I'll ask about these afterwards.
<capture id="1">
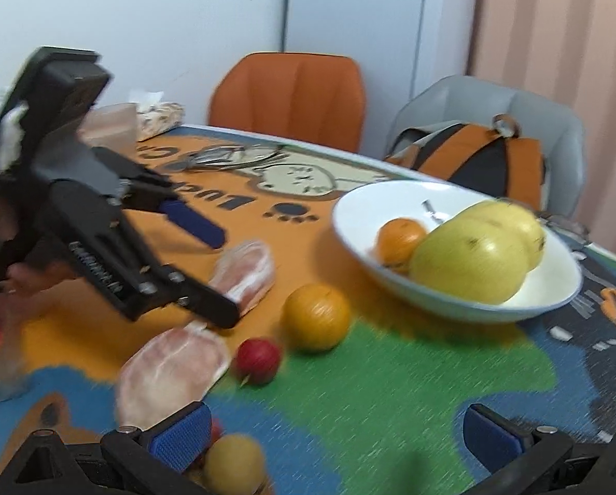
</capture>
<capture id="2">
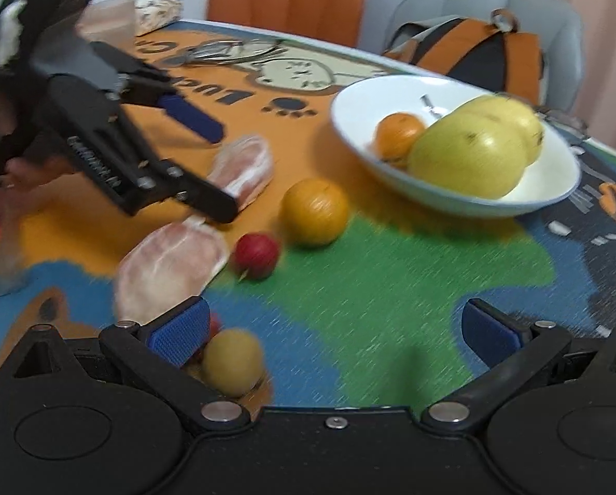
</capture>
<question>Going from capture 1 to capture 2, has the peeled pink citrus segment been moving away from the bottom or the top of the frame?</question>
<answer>the bottom</answer>
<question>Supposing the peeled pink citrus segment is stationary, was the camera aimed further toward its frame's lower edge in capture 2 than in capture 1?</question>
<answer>yes</answer>
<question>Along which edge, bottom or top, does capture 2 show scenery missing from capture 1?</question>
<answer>bottom</answer>
